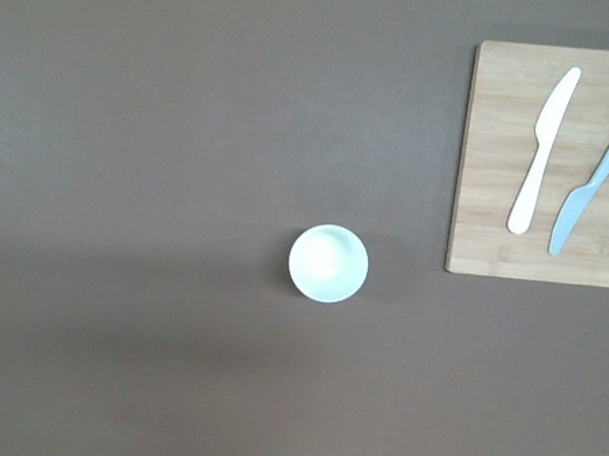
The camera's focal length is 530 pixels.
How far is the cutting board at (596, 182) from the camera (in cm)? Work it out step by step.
Real size ≈ 24.1 cm
Opposite edges: (588, 284), (608, 51)
Apparent size = sqrt((608 - 588)^2 + (284 - 51)^2) = 234 px
Depth = focal length * real size / apparent size = 530 * 24.1 / 234 = 54.6 cm
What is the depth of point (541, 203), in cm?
56.2
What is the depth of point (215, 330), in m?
0.615
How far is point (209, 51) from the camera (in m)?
0.555
